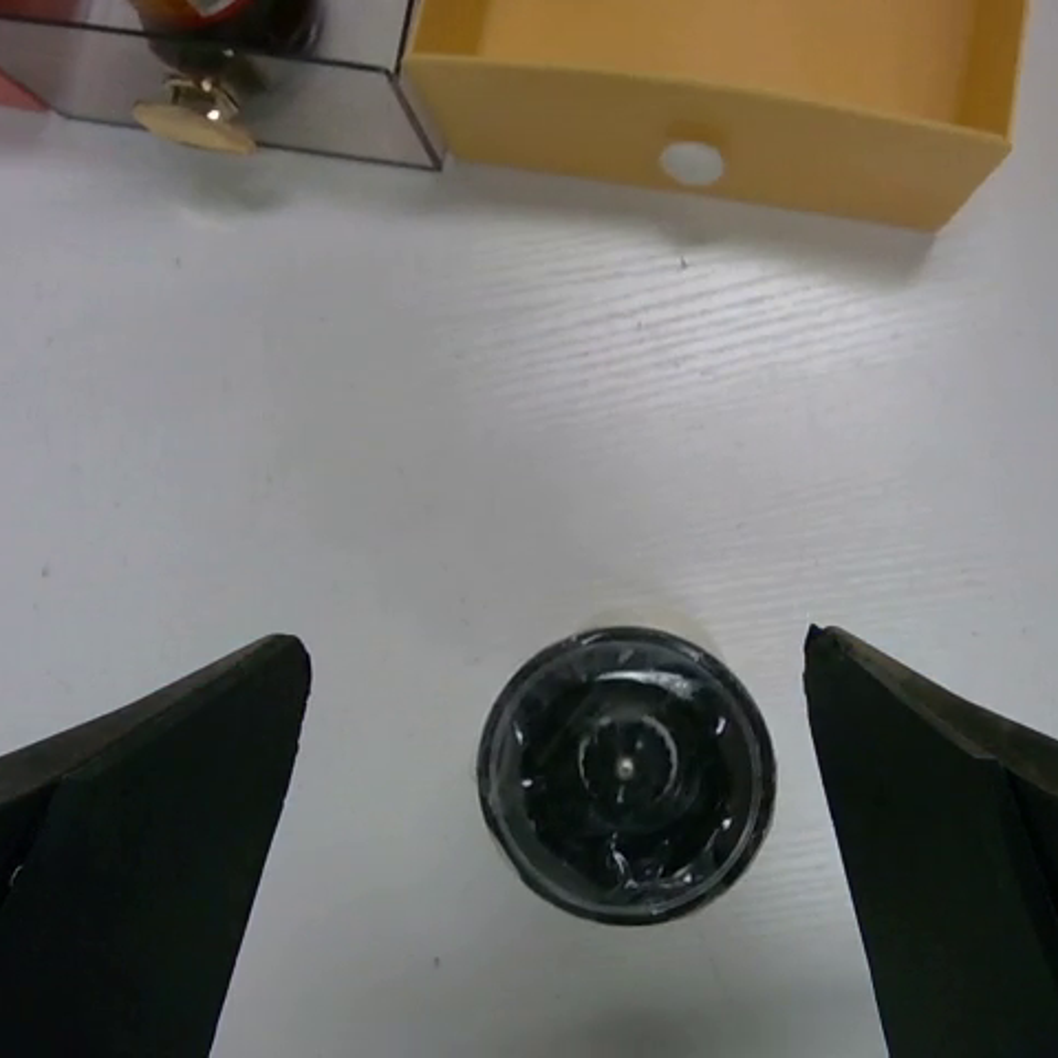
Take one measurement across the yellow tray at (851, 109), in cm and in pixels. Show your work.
True size ~ 18.3 cm
Edges: (433, 114), (1010, 114)
Size in the image = 1010 - 433 = 577 px
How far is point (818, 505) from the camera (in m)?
0.309
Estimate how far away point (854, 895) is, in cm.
12.3
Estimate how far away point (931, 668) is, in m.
0.303
